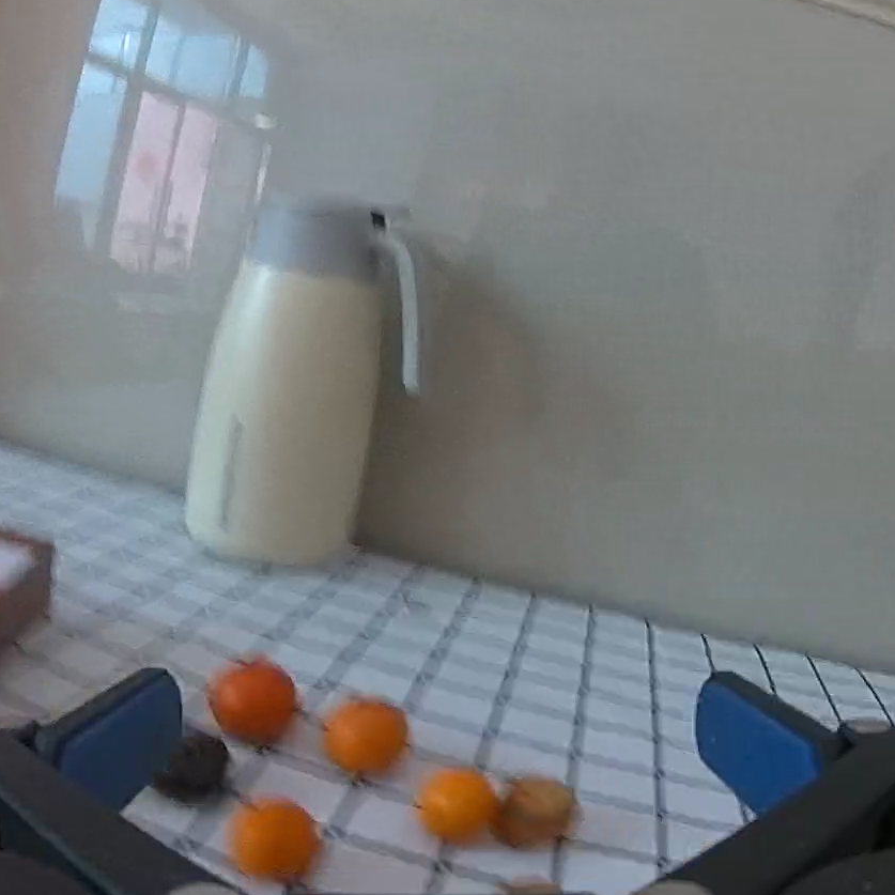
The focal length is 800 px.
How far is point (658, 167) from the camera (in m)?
0.592
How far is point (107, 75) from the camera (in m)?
0.676
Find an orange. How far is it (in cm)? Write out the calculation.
Position in the image: (368, 729)
Edges: (324, 736), (407, 736)
Size in pixels = 407 - 324 = 83 px
Actual size ~ 3.9 cm
Depth = focal length * actual size / size in pixels = 800 * 3.9 / 83 = 37.6 cm
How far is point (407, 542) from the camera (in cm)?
68.3
